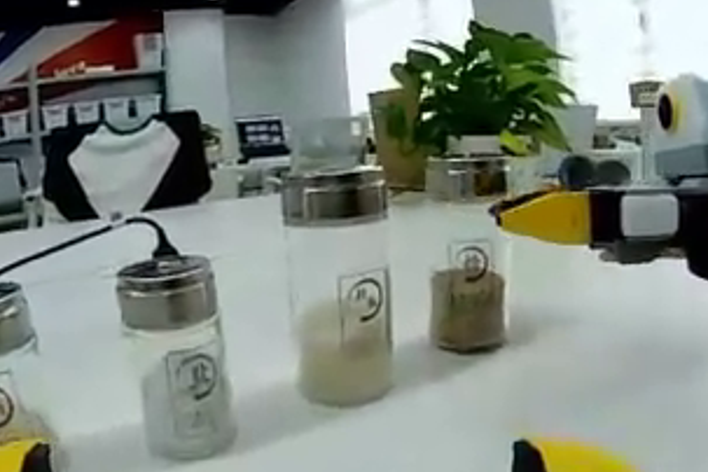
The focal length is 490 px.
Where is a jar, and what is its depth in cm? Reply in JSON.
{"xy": [335, 211], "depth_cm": 23.6}
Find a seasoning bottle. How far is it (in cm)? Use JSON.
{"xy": [470, 253], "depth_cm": 28.2}
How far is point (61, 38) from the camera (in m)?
4.807
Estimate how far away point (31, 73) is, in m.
4.461
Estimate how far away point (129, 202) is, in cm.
125.4
